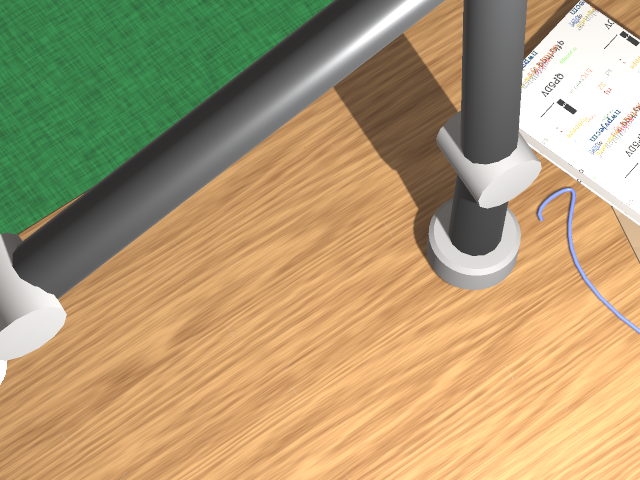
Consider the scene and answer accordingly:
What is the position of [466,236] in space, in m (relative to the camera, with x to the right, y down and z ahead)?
(0.119, -0.003, 2.134)

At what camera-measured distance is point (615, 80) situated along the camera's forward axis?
7.404 ft

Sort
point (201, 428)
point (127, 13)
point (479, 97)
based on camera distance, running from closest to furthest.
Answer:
point (479, 97) < point (201, 428) < point (127, 13)

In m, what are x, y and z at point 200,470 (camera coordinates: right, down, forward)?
(-0.096, 0.185, 2.104)

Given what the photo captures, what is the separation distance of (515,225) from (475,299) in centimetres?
7.0

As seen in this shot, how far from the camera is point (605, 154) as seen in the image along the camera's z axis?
2.22m

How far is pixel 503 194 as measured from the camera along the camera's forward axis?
2.05 metres

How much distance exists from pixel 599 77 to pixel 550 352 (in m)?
0.26

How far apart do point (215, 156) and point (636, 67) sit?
643 mm

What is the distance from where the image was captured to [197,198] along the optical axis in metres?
2.22

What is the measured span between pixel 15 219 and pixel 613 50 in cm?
107.1

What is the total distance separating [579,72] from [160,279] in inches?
15.99

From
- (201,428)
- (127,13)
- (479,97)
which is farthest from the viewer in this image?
(127,13)

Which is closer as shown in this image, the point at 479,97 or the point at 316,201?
the point at 479,97

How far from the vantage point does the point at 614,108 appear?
2244 millimetres

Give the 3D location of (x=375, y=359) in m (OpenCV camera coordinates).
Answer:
(0.046, 0.098, 2.153)

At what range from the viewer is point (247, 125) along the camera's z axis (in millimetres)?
1724

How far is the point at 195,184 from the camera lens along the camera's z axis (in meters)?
1.73

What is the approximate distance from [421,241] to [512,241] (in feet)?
0.27

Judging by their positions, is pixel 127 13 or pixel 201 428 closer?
pixel 201 428

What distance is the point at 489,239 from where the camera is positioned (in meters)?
2.14

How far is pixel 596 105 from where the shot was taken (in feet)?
7.37

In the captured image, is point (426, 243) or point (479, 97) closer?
point (479, 97)
